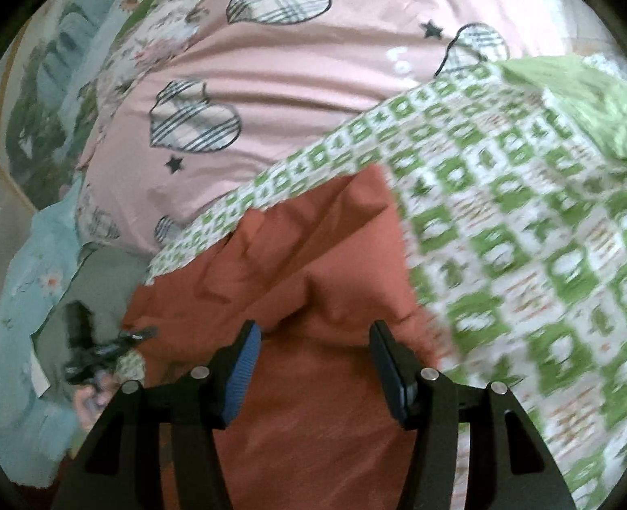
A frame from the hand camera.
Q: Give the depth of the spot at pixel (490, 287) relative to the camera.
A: 14 cm
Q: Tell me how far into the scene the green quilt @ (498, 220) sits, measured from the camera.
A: 16 cm
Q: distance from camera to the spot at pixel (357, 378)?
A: 16 cm
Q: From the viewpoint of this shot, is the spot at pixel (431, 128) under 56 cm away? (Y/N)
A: Y
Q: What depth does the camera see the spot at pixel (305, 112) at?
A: 39 cm
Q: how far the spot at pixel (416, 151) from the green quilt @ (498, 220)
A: 13 cm
